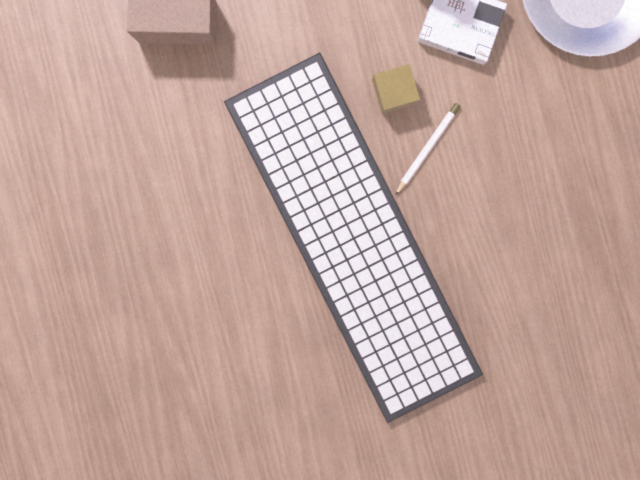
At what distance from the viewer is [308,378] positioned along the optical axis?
121.1cm

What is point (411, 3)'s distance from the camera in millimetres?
1203

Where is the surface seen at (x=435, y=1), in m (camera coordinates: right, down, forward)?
(0.136, -0.281, 1.175)

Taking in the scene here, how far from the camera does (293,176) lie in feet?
3.903

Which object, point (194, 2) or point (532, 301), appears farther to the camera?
point (532, 301)

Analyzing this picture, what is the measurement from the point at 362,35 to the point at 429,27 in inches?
3.26

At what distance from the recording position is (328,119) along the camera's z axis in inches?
46.90

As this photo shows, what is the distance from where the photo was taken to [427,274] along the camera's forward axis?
1.195 m

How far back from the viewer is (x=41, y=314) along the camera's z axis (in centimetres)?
121.0

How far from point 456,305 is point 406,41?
32.5cm

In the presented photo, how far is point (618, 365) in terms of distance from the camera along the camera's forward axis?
3.974 feet

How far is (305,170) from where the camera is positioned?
3.903 feet

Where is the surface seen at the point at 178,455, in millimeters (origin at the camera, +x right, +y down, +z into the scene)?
(-172, 262, 1213)

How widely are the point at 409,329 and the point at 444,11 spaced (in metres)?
0.379

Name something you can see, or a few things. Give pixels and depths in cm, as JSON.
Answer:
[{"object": "pencil", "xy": [428, 146], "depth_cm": 119.8}, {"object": "block", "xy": [395, 88], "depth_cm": 116.1}]

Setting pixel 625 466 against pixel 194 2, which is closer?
pixel 194 2

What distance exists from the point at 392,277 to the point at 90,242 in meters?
0.368
